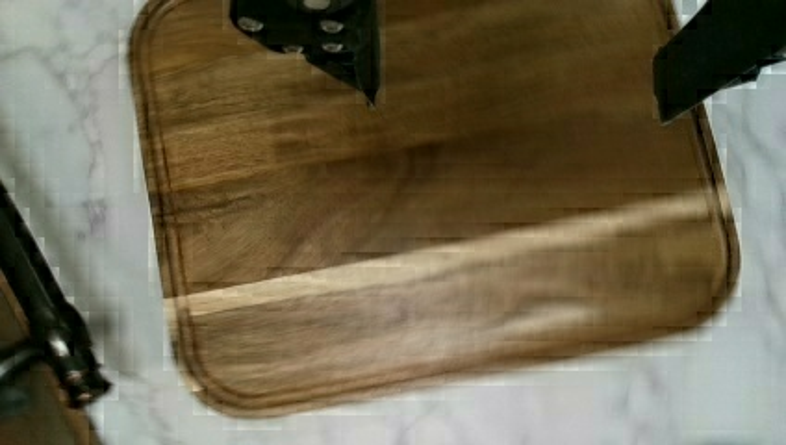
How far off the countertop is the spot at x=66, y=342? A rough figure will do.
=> 0.08m
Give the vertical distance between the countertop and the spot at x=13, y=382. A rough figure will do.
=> 0.08m
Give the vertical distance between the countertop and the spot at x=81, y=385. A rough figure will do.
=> 0.08m
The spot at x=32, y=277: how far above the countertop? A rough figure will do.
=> 0.08m
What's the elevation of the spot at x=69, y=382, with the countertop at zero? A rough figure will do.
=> 0.08m
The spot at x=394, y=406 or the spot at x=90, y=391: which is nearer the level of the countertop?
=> The spot at x=394, y=406
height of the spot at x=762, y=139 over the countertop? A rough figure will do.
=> 0.00m
